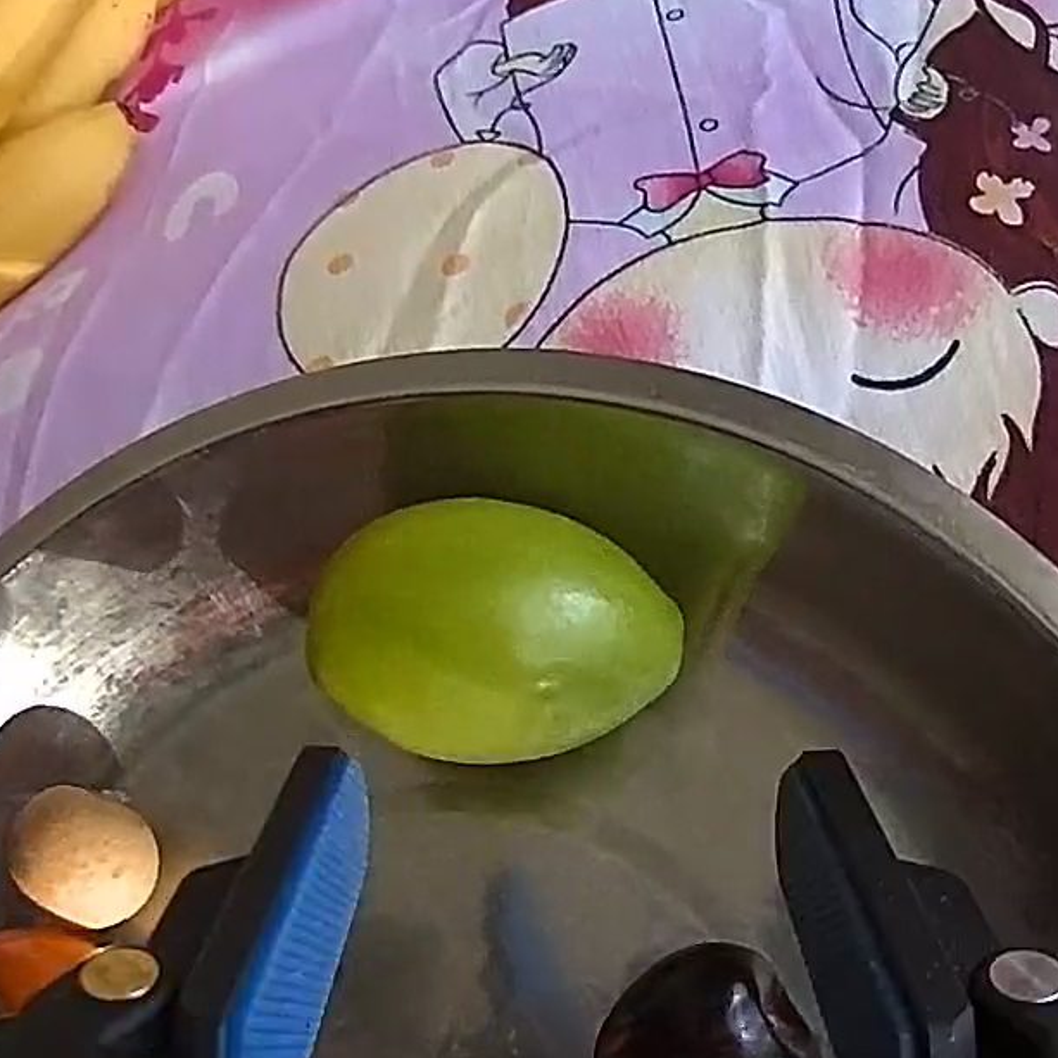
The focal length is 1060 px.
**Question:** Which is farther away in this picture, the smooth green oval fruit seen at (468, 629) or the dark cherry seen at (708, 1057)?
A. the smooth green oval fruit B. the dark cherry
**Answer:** A

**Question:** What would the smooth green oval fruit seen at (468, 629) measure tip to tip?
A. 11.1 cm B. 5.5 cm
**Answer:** B

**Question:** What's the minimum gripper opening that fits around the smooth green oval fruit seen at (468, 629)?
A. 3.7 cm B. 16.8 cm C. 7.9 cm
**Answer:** A

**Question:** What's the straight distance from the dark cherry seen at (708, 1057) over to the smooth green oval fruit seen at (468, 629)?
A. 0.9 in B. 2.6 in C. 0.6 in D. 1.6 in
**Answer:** B

